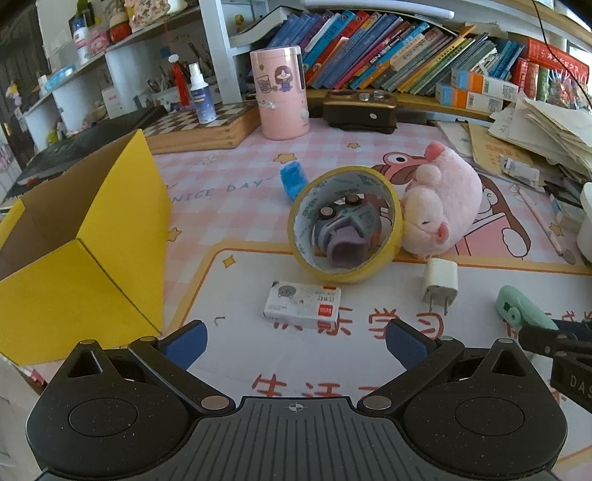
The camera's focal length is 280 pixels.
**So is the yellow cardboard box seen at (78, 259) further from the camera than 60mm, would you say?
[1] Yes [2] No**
1

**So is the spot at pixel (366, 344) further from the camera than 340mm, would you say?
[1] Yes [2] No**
2

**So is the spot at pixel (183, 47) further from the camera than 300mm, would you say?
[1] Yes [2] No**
1

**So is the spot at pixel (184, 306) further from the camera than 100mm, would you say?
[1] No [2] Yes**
2

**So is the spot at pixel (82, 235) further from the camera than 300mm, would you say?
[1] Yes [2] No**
2

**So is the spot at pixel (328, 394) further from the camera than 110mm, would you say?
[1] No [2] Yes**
2

